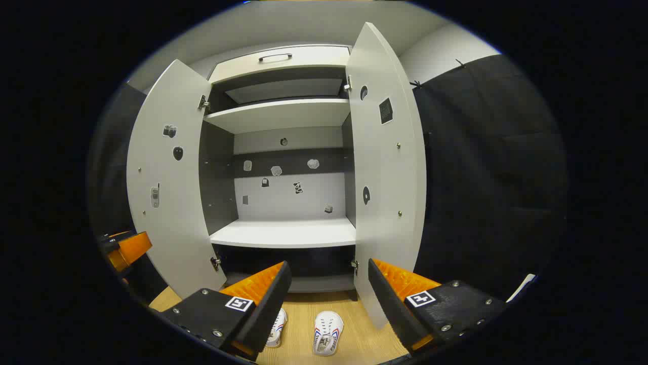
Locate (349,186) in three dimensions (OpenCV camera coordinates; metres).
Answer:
(0.086, 0.001, 0.552)

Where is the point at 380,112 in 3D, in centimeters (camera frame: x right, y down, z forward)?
(8.5, -12.7, 21.1)

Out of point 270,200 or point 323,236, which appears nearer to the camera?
point 323,236

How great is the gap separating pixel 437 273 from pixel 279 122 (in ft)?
4.042

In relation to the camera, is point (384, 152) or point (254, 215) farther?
point (254, 215)

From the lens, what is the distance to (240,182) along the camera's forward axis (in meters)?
0.613

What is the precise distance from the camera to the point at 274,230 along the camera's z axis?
1.567 ft

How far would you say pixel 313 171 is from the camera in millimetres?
636

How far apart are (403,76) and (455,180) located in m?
0.782

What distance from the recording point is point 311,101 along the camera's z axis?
0.394 meters

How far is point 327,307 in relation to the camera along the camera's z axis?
40.8 cm

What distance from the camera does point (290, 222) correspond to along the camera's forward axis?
0.570 m

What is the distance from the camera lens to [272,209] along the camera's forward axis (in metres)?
0.635

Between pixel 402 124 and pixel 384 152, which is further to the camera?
pixel 384 152

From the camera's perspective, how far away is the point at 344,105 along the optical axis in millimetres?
418

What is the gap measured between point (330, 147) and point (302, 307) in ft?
2.297

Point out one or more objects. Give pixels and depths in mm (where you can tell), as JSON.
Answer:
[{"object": "shoe cabinet", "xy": [284, 233], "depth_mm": 445}, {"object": "wooden floor", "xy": [364, 339]}]

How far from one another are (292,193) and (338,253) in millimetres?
340
